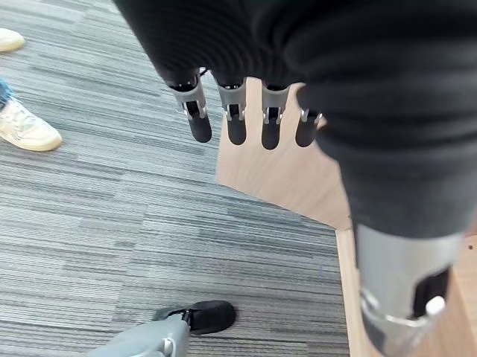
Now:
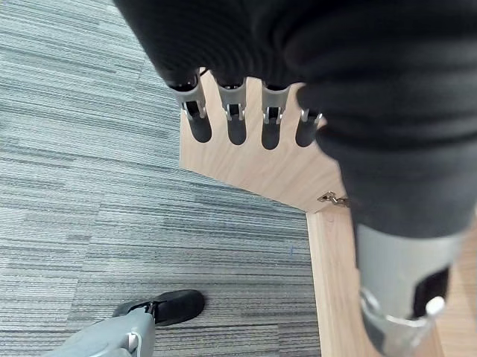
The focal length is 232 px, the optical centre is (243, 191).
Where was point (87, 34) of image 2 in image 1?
[136, 62]
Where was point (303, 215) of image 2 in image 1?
[332, 232]
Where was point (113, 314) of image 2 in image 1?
[152, 319]
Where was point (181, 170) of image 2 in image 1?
[215, 185]
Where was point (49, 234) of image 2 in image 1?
[100, 240]
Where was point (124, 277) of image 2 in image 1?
[163, 284]
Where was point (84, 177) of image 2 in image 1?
[131, 189]
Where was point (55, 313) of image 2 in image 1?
[101, 313]
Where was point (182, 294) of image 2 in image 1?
[215, 304]
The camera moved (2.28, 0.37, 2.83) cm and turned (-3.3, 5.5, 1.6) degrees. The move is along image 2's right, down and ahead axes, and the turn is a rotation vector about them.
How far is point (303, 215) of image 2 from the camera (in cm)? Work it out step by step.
Match in image 1: (332, 232)
Lens distortion: small
Corrected for the turn = (332, 232) rotated by (3.3, -5.5, -1.6) degrees = (308, 215)
Disparity in x = 308 - 303 = 5 px, too small to triangulate
Depth ≈ 66.7 cm
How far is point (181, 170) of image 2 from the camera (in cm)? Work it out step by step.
Match in image 1: (215, 185)
Lens distortion: small
Corrected for the turn = (215, 185) rotated by (3.3, -5.5, -1.6) degrees = (192, 172)
Disparity in x = 192 - 181 = 11 px
Pixels from centre = 192 - 243 = -51 px
Depth = (focal length · move right - pixels from centre · move ahead) / disparity = (232 · 2.28 - (-51) · 2.83) / 11 = (528.96 - (-144.33)) / 11 = 673.29 / 11 = 61.2 cm
